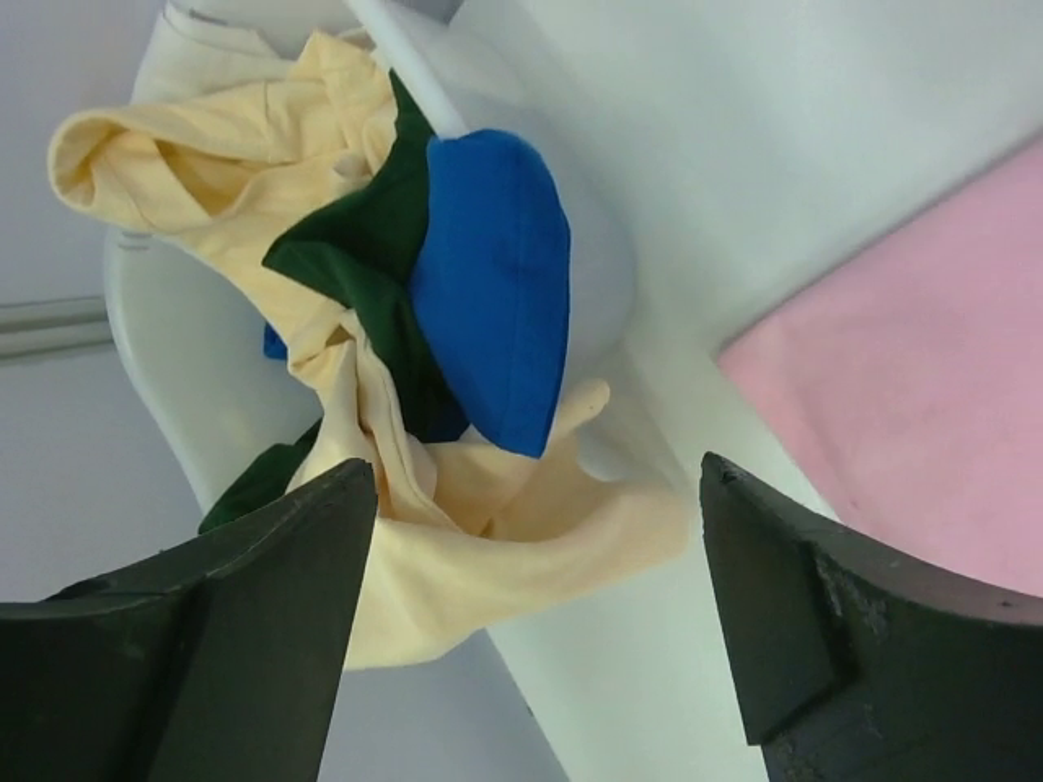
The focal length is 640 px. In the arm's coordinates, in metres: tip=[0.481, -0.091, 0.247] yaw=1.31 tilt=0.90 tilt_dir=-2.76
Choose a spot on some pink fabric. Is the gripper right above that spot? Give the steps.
Pink fabric: at (897, 375)
Spot straight below the gripper: (802, 361)
Offset right in the picture ~ 0.042 m
Offset up in the picture ~ -0.003 m
Picture right, in the arm's axes = (cos(yaw), sin(yaw)) = (cos(1.31), sin(1.31)) = (0.258, 0.966)
Picture up, in the arm's axes = (-sin(yaw), cos(yaw)) = (-0.966, 0.258)
Move = offset right * picture right + offset up * picture up = 0.042 * (0.258, 0.966) + (-0.003) * (-0.966, 0.258) = (0.014, 0.040) m
Target = tip + move = (0.481, -0.091) + (0.014, 0.040) = (0.495, -0.051) m
Distance to move = sqrt(0.014**2 + 0.040**2) = 0.042 m
Lined up (within 0.02 m)? 0.042 >= 0.02, so no
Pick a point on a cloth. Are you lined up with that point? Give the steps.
Cloth: at (491, 276)
Spot straight below the gripper: (802, 361)
Offset right in the picture ~ -0.064 m
Offset up in the picture ~ 0.045 m
Picture right, in the arm's axes = (cos(yaw), sin(yaw)) = (cos(1.31), sin(1.31)) = (0.258, 0.966)
Picture up, in the arm's axes = (-sin(yaw), cos(yaw)) = (-0.966, 0.258)
Move = offset right * picture right + offset up * picture up = -0.064 * (0.258, 0.966) + 0.045 * (-0.966, 0.258) = (-0.060, -0.050) m
Target = tip + move = (0.481, -0.091) + (-0.060, -0.050) = (0.421, -0.141) m
Distance to move = sqrt((-0.060)**2 + (-0.050)**2) = 0.078 m
Lined up (within 0.02 m)? 0.078 >= 0.02, so no
